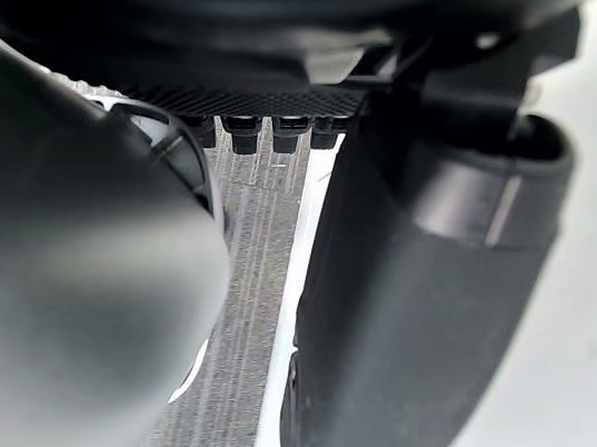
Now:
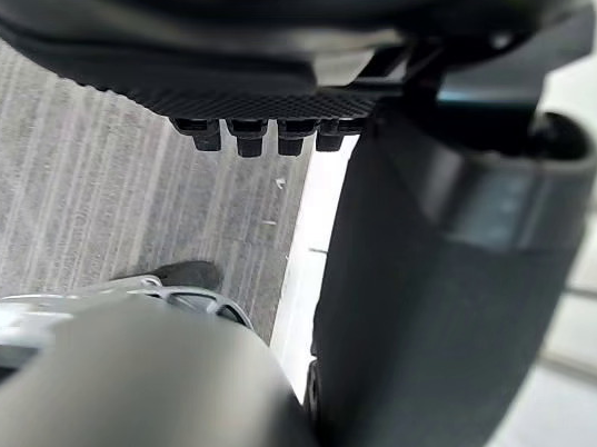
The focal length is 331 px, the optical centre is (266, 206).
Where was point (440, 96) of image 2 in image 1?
moved
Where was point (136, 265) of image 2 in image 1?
hidden
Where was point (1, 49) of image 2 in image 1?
hidden
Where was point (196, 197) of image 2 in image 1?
hidden
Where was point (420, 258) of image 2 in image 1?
on the gripper
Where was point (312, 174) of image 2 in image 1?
hidden
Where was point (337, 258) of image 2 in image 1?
on the gripper
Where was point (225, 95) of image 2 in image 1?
on the gripper
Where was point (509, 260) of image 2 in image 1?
on the gripper
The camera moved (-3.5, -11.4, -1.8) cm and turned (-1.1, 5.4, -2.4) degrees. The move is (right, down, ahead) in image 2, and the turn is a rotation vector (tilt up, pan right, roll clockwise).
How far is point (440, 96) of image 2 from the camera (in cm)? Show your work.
Match in image 1: it moved, so can't triangulate
Depth by eye ≈ 4.4 cm
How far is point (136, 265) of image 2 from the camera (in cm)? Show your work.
Match in image 1: hidden, so can't triangulate
Depth by eye ≈ 56.8 cm
